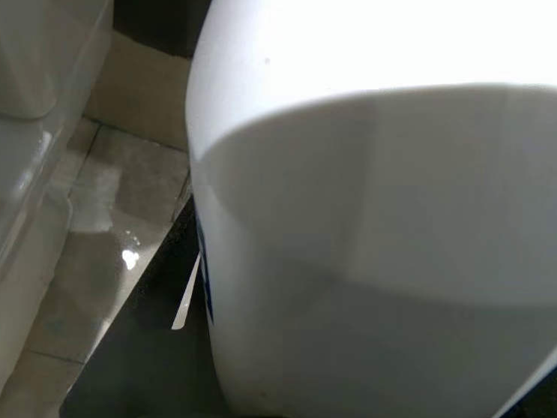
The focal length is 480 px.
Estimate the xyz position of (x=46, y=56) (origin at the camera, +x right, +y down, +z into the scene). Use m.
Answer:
(-0.144, -0.094, 0.301)

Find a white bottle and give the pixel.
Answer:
(432, 192)

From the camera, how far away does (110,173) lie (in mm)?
829

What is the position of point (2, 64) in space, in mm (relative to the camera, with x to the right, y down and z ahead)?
(-153, -80, 269)

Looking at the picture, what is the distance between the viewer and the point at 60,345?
2.271 feet

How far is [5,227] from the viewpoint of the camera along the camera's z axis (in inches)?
12.37

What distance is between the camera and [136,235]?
793mm

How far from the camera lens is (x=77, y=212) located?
2.570ft

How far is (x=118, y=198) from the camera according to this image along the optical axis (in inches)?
32.01

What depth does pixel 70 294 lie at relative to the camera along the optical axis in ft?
2.38

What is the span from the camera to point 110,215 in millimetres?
795
